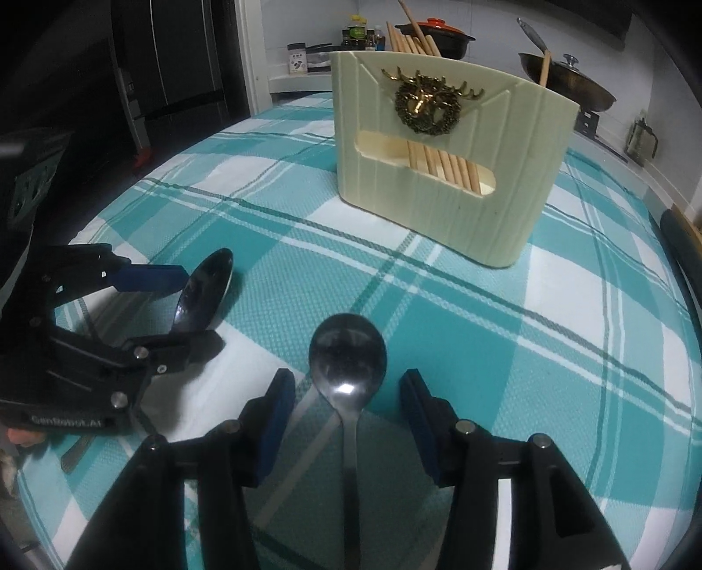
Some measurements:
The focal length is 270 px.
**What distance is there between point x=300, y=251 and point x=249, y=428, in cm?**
roughly 12.7 cm

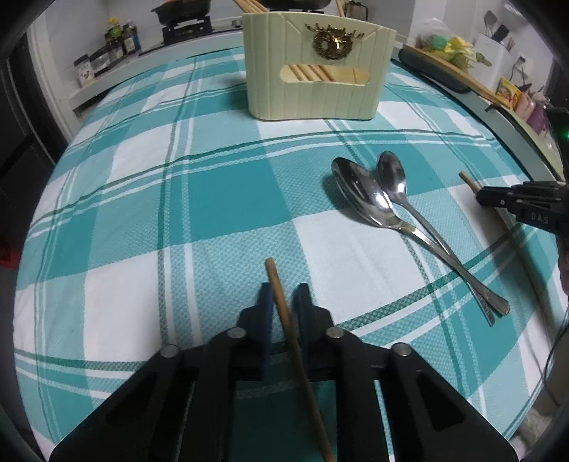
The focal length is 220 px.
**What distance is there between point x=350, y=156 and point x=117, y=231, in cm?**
roughly 21.6 cm

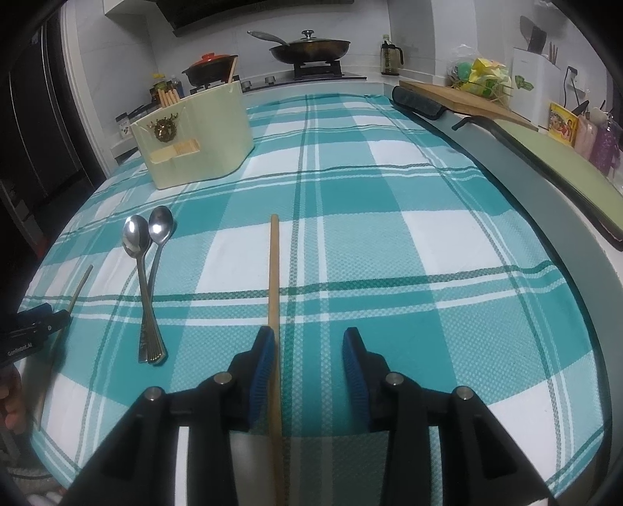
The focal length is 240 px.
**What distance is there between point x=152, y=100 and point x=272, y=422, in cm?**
roughly 139.7 cm

